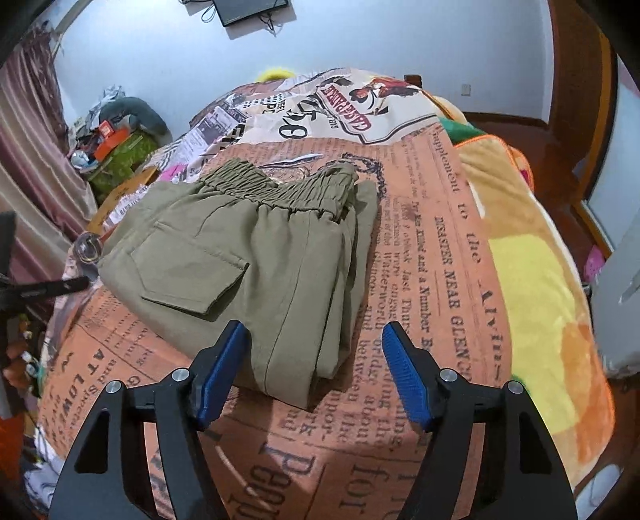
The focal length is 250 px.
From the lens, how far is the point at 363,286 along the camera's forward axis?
0.518 ft

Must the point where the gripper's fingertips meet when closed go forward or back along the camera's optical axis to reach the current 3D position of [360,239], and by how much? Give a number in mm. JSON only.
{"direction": "forward", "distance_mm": 52}

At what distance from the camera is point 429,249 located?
19.4 cm

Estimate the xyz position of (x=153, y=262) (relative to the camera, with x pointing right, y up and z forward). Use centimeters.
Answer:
(-12.0, 0.3, 16.0)

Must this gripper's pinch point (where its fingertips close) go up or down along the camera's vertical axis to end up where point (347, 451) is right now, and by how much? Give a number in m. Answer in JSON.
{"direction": "down", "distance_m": 0.045}

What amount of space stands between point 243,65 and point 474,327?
1.700m

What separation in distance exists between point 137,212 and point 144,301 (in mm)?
134

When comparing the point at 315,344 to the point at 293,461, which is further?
the point at 315,344

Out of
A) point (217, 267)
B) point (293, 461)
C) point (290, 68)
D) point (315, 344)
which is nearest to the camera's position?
point (293, 461)

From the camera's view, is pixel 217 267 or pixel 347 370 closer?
pixel 347 370

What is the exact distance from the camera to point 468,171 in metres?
0.248

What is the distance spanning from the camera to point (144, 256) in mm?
166

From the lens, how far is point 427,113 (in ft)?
1.090

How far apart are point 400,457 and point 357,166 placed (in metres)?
0.301

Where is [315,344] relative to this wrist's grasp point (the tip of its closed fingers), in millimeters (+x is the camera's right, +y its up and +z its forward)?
(0, -1, -15)

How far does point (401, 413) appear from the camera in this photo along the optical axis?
0.329ft

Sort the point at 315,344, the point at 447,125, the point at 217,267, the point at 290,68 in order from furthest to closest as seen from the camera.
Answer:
1. the point at 290,68
2. the point at 447,125
3. the point at 217,267
4. the point at 315,344

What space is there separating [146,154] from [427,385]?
1949 mm

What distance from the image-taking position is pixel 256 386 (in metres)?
0.108

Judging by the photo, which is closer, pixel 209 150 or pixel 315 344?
pixel 315 344

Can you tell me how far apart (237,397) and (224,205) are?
144 mm

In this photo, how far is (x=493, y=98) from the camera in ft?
3.689

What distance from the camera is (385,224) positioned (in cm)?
21.4

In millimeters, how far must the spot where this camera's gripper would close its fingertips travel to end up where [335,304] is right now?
20

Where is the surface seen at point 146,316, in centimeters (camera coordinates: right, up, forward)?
(-11.1, -3.4, 13.6)

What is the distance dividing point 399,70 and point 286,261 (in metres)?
1.664

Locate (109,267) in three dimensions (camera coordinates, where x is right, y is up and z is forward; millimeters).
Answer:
(-187, -1, 170)
